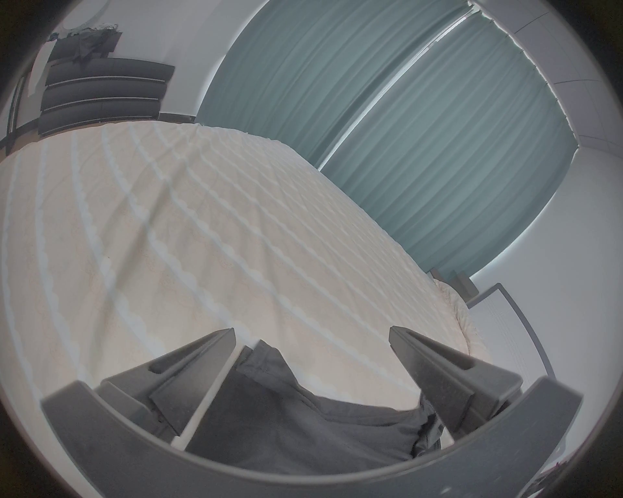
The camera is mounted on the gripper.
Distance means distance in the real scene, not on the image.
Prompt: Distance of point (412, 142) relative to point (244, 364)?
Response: 60.4 in.

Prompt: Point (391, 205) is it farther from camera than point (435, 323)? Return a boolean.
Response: True

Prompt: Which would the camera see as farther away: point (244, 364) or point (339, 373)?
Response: Point (339, 373).

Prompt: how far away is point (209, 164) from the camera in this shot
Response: 13.4 in.

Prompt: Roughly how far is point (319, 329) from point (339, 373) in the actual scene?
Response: 2.9 in.

